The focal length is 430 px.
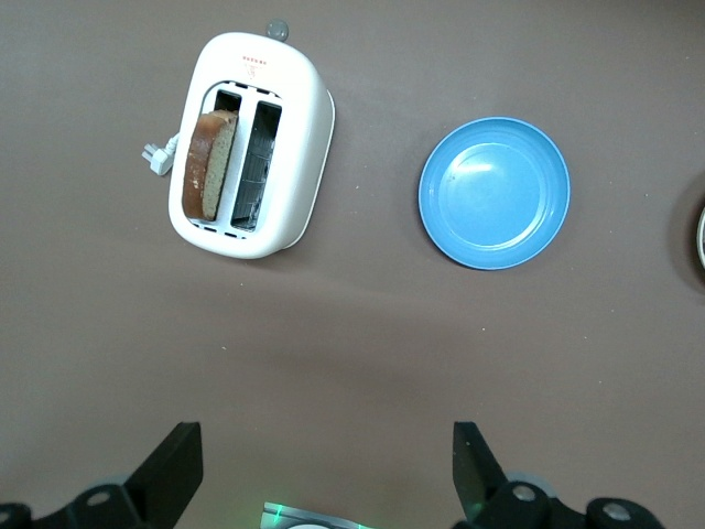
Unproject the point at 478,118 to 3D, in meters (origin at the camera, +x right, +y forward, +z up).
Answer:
(0.163, 0.564, 0.200)

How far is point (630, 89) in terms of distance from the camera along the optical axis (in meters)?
0.55

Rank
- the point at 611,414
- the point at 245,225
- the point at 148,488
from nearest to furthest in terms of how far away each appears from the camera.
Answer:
the point at 148,488, the point at 245,225, the point at 611,414

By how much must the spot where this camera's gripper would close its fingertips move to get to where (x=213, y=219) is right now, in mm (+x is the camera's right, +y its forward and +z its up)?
(-136, 272, 113)

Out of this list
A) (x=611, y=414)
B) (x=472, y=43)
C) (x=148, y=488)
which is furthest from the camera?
(x=611, y=414)

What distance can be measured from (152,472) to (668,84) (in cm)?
69.8

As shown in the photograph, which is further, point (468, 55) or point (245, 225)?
point (468, 55)

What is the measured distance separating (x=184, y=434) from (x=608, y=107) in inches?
24.81

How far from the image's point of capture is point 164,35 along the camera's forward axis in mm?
560

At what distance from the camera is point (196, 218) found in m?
0.42

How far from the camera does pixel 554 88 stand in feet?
1.82

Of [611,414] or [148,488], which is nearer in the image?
[148,488]

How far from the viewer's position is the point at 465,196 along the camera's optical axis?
574 millimetres

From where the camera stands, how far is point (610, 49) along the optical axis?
1.787ft

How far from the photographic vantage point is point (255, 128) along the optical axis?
0.43 metres

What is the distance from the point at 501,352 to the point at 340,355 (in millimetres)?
233

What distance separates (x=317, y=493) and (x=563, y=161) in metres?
0.60

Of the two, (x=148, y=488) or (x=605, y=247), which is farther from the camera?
(x=605, y=247)

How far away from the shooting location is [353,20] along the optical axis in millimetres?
549

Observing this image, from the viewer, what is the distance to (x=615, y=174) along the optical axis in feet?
1.87

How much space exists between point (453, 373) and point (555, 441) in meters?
0.19

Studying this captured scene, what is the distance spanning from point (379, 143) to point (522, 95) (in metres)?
0.20

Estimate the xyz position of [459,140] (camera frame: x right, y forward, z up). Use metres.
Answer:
(0.135, 0.556, 0.168)

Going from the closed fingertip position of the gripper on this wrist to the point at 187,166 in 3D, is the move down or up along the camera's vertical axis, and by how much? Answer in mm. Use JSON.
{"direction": "up", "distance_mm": 154}

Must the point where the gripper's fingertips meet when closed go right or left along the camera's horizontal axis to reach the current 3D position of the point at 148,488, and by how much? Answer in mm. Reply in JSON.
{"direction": "left", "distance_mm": 46}

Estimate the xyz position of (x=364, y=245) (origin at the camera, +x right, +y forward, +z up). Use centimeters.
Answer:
(1.1, 59.7, 3.3)

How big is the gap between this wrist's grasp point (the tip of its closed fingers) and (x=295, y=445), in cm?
53.8
